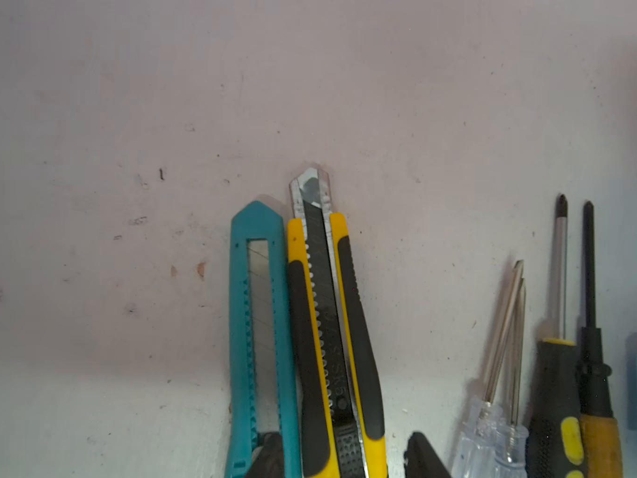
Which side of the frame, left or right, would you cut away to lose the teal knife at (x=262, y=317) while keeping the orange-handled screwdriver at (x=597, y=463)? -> left
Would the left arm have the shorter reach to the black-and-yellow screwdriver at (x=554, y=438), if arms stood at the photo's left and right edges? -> no
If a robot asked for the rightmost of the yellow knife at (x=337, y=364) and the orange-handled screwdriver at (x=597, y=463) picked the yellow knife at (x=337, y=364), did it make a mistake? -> yes
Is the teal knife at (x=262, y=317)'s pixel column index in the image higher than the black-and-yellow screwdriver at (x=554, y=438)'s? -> no
